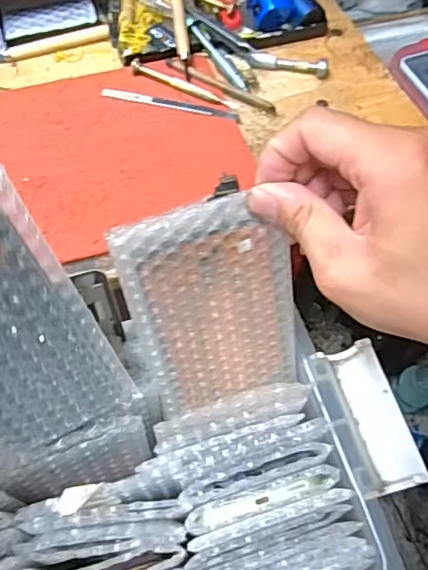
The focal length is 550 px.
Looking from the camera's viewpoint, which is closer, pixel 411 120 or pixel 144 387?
pixel 144 387

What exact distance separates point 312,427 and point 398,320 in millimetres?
113

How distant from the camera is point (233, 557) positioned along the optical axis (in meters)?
0.29

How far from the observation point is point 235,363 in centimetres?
33.9

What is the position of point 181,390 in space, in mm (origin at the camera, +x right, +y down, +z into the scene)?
(-20, 65, 338)

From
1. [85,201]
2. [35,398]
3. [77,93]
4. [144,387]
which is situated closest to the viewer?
[35,398]

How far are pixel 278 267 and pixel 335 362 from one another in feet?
0.36

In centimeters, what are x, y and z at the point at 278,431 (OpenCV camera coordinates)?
(3.8, 8.6, 32.9)

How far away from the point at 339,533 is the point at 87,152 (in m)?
0.35

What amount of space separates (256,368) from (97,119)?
282mm

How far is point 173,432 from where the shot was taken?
0.32 m

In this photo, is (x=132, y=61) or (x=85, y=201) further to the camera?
(x=132, y=61)

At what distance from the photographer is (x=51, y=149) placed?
476 millimetres

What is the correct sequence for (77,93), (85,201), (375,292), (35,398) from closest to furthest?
1. (375,292)
2. (35,398)
3. (85,201)
4. (77,93)

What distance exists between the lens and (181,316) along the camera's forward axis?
0.992 feet

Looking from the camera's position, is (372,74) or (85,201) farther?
(372,74)

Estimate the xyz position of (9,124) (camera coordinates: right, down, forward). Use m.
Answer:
(-0.184, -0.144, 0.488)

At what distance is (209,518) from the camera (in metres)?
0.31

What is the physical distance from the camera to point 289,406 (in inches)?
12.97

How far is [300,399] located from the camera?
1.083 feet

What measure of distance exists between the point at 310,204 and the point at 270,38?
13.60 inches

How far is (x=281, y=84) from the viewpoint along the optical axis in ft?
1.75

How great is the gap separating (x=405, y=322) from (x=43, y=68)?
1.455ft
